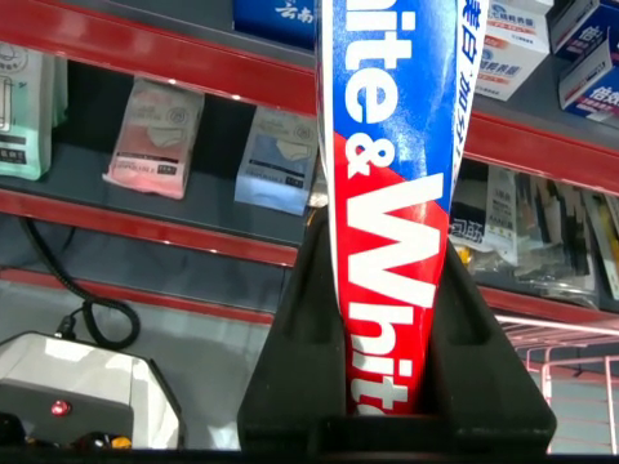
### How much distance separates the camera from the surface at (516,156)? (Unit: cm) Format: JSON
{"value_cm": 33.8}

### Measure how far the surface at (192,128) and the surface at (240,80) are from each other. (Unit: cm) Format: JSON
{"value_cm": 42.5}

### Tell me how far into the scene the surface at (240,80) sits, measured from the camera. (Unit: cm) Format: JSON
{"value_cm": 30.9}

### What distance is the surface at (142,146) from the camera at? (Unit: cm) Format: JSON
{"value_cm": 68.1}

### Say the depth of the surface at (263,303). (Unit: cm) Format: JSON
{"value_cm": 106.0}

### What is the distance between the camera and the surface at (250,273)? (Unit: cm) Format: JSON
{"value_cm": 107.3}

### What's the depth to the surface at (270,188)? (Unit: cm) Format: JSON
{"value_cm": 68.5}

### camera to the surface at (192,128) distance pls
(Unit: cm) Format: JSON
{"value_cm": 70.6}

